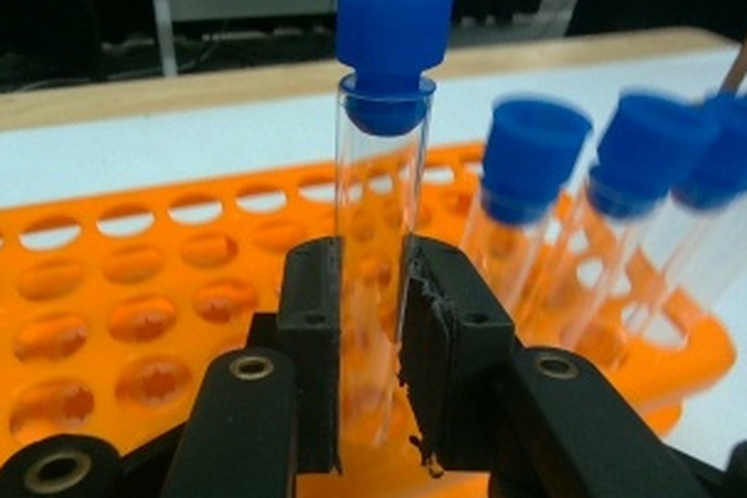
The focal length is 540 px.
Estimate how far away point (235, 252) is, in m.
0.165
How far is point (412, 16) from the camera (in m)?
0.061
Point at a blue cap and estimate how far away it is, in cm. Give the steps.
Pixel: (541, 129)
Edge pixels: (489, 144), (566, 178)
Size in pixels = sqrt((566 - 489)**2 + (178 - 144)**2) = 84 px
Physical size ~ 1.4 cm
Depth = focal length * physical size / size in pixels = 540 * 1.4 / 84 = 9.0 cm
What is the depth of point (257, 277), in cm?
15.5
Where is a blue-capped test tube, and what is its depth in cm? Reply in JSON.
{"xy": [659, 134], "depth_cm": 8.7}
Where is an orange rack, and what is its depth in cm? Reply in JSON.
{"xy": [11, 326], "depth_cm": 13.8}
